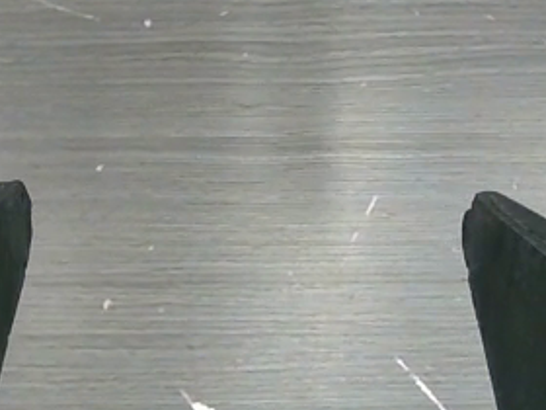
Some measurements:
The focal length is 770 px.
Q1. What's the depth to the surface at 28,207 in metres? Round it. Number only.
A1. 0.15

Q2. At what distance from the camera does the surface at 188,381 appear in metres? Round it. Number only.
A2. 0.38

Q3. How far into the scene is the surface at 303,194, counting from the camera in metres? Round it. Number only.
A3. 0.37

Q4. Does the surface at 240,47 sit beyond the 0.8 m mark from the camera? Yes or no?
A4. No

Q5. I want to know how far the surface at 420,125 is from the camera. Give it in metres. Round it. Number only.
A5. 0.37

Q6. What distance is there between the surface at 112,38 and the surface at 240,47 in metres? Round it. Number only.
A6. 0.06

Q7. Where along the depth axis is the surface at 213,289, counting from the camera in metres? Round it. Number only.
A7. 0.37

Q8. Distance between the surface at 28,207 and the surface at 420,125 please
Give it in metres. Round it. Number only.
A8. 0.25

